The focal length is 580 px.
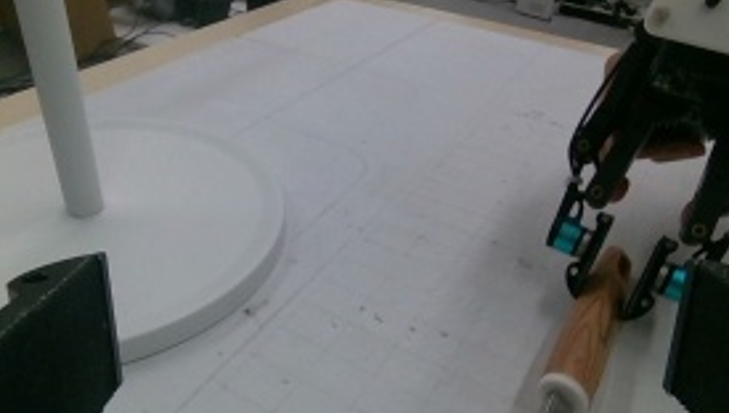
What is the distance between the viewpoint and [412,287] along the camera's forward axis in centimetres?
28.4

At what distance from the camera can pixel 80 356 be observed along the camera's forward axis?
0.078m

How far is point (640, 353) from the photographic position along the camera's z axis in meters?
0.261

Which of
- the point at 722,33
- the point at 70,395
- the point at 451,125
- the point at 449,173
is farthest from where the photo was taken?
the point at 451,125

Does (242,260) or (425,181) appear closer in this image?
(242,260)

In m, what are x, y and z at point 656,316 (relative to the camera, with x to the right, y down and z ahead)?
(0.142, 0.054, 0.284)

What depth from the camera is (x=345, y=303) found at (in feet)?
0.888

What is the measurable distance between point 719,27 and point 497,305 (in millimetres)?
143

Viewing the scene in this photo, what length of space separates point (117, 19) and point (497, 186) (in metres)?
2.493

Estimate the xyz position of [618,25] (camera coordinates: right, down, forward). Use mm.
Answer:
(1332, -949, 3158)

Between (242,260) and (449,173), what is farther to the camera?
(449,173)

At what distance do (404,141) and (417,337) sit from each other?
0.642 feet

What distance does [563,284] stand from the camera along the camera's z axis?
0.981 feet

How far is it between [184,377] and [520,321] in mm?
154

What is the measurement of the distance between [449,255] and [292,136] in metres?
0.159

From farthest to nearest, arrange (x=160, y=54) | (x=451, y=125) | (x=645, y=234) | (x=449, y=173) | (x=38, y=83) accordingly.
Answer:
(x=160, y=54)
(x=451, y=125)
(x=449, y=173)
(x=645, y=234)
(x=38, y=83)

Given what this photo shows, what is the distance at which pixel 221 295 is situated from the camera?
250 millimetres

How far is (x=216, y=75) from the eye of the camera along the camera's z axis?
49.7 centimetres

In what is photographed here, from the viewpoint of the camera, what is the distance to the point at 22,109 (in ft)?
1.374

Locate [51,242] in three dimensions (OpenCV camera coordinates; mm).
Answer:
(-152, 17, 270)

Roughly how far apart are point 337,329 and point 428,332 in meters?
0.041

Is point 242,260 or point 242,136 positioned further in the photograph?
point 242,136

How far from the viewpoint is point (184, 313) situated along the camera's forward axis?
0.238 metres
